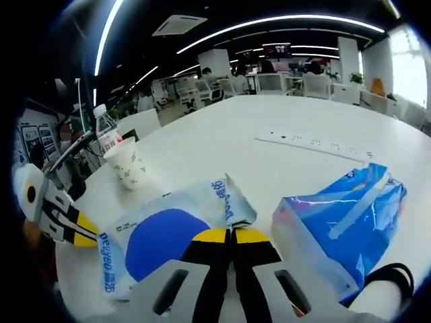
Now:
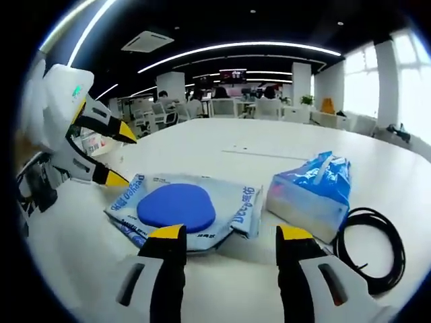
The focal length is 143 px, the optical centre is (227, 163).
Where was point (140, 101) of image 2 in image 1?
[185, 79]
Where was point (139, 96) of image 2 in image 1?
[183, 75]
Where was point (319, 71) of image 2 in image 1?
[365, 48]
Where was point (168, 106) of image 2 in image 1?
[213, 83]
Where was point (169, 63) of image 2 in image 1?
[208, 41]
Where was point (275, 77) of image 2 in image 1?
[321, 52]
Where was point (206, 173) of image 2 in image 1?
[226, 171]
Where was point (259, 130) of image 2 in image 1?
[304, 112]
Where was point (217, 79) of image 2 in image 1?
[261, 54]
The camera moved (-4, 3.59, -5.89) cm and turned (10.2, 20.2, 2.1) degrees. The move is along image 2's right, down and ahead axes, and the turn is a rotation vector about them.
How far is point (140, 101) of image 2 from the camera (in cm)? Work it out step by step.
Same point in image 1: (185, 79)
Lens distortion: too large to triangulate
Depth by eye ≈ 423.5 cm
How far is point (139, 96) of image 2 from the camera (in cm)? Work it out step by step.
Same point in image 1: (183, 75)
Lens distortion: too large to triangulate
Depth by eye ≈ 434.3 cm
